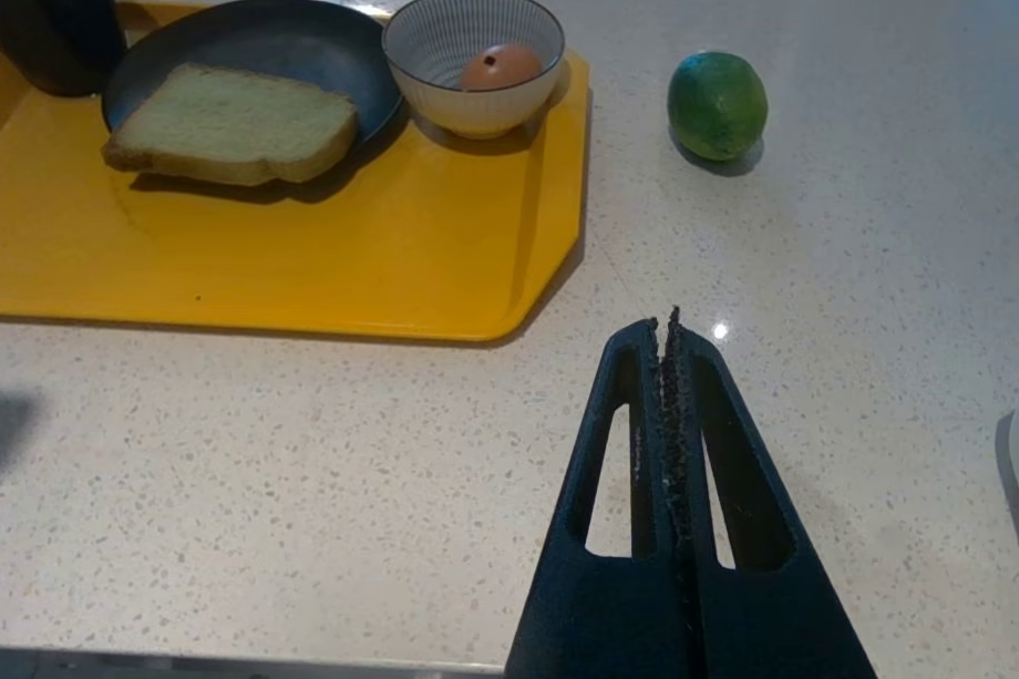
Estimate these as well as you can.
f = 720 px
(1) Grasp planning: width of the lime (cm)? Round it. Leave out the unit.
Solution: 7
(2) What is the distance between the camera and the lime (cm)? Round it. Leave out the unit.
Solution: 46
(3) Tell me the distance between the camera and the bread. Use cm. Round it. Leave out the unit.
Solution: 45
